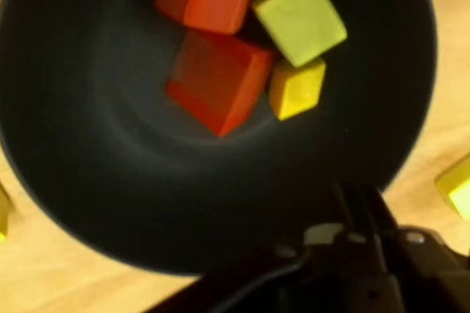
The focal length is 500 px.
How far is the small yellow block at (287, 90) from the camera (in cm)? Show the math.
Actual size ≈ 2.6 cm
Endpoints: (269, 92), (321, 87)
Size in pixels = √((321 - 269)² + (92 - 87)²) = 52 px
Distance from the camera = focal length × actual size / size in pixels = 500 × 2.6 / 52 = 25.0 cm
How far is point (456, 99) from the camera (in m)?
0.299
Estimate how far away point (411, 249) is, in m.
0.123
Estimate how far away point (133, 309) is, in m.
0.318
